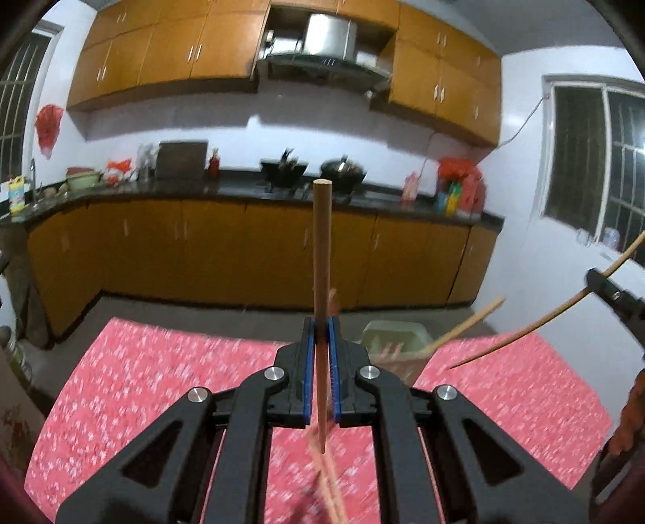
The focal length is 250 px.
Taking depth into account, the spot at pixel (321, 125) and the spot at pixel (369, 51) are three feet apart.
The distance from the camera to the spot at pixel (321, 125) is six feet.
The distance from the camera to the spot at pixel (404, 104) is five feet.
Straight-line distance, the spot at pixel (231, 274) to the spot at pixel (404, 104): five feet.
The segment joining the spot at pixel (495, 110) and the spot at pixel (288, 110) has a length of six feet.
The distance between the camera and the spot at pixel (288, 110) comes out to five feet.
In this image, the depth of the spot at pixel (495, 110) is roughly five feet.
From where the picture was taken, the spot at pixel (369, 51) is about five feet away.
